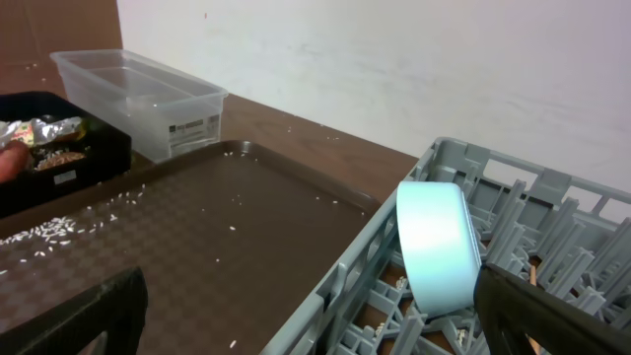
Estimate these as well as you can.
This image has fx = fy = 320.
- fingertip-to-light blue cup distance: 16.3 centimeters
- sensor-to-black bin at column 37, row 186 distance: 35.1 centimeters
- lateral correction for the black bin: left
